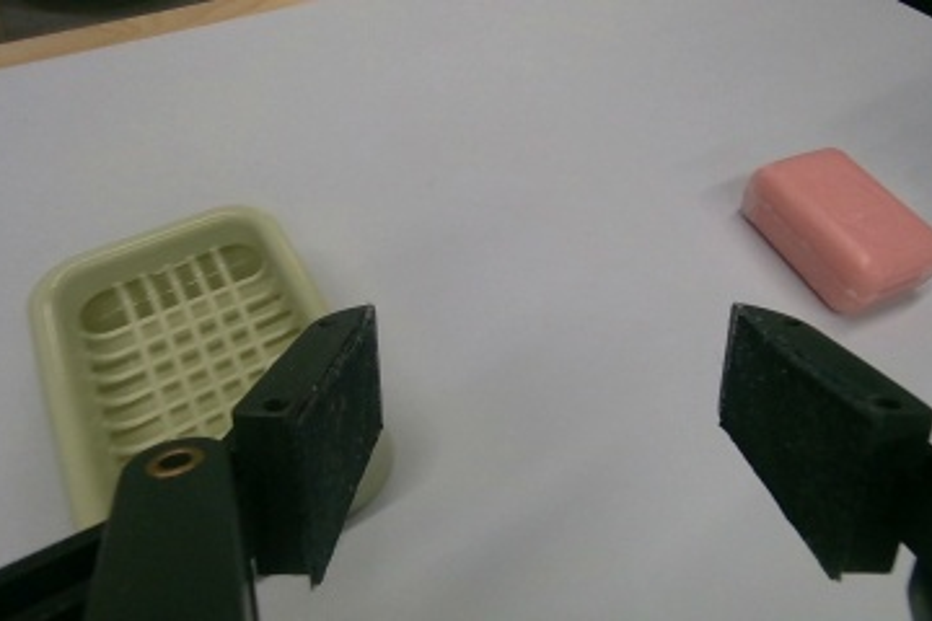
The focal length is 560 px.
Which is the more distant of the dish and the soap bar? -> soap bar
From this photo, how wide is the soap bar (centimetres)? Just the number. -> 7.8
What distance is there between the dish near (138, 337) and the soap bar near (847, 226) (centimetres)? Just the number. -> 28.2
